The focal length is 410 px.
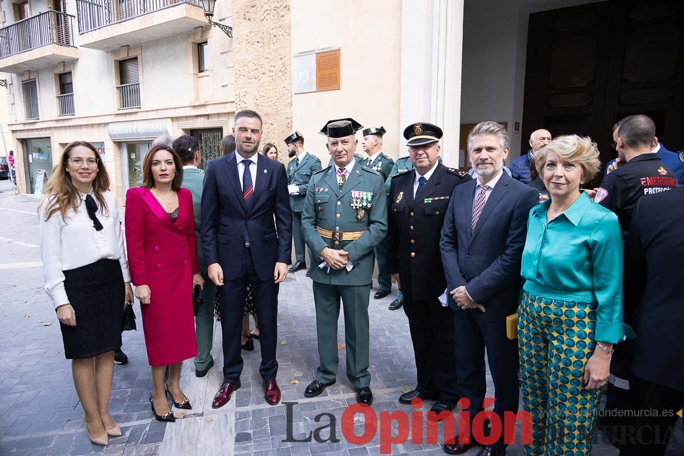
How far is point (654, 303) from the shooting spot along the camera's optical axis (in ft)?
5.97

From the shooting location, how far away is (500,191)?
2.44 m

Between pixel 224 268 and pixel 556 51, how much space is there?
697cm

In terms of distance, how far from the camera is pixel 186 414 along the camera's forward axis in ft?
10.0

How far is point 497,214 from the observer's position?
7.88 ft

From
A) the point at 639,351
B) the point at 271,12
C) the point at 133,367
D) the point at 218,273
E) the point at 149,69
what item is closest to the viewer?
the point at 639,351

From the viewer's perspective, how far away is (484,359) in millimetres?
2627

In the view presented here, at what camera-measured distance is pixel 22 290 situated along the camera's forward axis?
6078mm

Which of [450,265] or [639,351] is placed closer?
[639,351]

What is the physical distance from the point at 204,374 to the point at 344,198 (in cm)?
204

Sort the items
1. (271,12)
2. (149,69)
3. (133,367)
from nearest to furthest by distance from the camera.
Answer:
1. (133,367)
2. (271,12)
3. (149,69)

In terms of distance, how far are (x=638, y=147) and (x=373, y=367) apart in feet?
9.14

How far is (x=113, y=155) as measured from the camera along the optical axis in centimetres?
1438

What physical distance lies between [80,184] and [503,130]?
105 inches

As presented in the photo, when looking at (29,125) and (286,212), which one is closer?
(286,212)

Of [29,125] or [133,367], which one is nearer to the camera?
[133,367]

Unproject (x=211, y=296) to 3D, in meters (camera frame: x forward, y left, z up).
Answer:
(3.63, 1.15, -0.61)

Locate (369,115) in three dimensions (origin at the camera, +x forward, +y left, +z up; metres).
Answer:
(6.17, -0.41, 1.69)

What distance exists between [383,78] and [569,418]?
5.02 m

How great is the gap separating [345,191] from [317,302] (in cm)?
93

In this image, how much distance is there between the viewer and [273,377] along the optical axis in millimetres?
3312

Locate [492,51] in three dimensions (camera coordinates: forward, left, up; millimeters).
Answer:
(7473, -2746, 3214)

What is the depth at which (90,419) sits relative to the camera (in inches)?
107
